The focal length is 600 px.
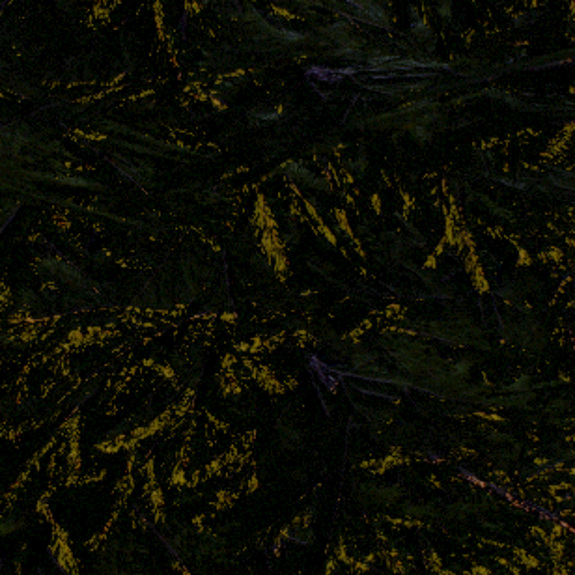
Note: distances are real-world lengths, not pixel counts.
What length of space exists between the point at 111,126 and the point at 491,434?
1033 mm

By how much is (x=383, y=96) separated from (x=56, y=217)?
4.39ft

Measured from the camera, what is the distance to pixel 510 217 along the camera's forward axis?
2002 mm

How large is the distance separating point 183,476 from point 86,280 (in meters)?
0.60

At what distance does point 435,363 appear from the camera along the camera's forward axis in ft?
5.63

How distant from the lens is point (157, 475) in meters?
1.73

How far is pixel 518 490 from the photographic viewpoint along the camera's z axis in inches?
63.3

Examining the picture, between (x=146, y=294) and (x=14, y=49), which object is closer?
(x=14, y=49)

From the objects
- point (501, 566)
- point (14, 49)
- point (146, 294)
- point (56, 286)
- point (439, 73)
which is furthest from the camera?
point (146, 294)

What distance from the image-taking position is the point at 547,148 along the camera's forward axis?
1893 mm

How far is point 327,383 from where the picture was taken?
1.61m

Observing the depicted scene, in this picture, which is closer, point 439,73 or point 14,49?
point 439,73

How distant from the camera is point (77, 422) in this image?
1510 mm

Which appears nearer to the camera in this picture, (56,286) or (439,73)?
(439,73)

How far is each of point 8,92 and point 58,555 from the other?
3.98 ft

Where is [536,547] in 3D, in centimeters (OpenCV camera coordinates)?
(67, 72, 178)

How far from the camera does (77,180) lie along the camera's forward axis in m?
0.84

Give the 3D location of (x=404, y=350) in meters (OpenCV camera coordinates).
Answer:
(0.31, 0.17, 1.74)

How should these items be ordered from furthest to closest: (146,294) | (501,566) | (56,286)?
(146,294) > (56,286) > (501,566)

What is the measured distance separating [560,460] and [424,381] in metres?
0.39

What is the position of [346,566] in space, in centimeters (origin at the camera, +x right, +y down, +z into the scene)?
(10, 53, 117)

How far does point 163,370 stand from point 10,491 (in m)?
0.49

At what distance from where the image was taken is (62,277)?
5.22ft
